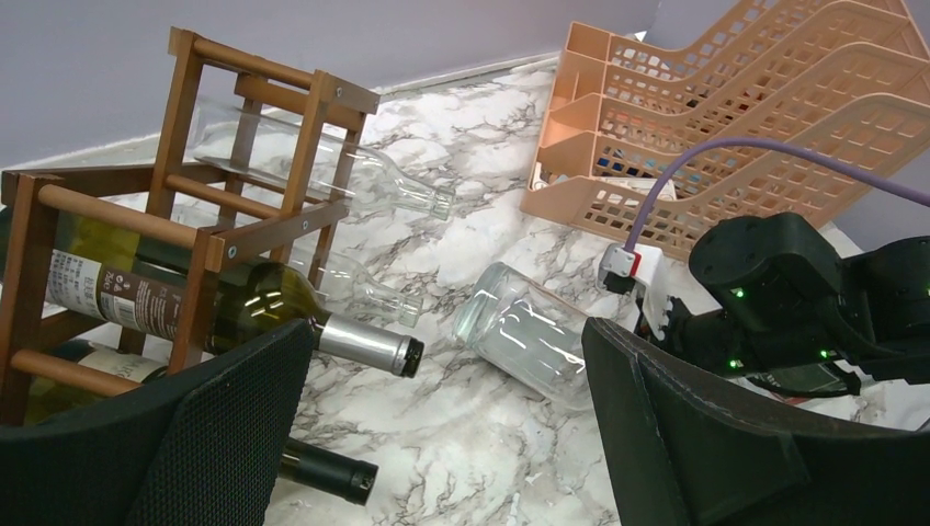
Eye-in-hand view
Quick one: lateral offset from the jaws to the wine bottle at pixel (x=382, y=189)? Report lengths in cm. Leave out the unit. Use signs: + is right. -6.7
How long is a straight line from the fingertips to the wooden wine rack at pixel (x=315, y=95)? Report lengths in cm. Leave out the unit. 26.8
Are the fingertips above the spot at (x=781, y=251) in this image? no
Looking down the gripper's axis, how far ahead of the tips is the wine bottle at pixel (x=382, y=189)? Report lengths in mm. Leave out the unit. 239
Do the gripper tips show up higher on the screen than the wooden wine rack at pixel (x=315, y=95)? no
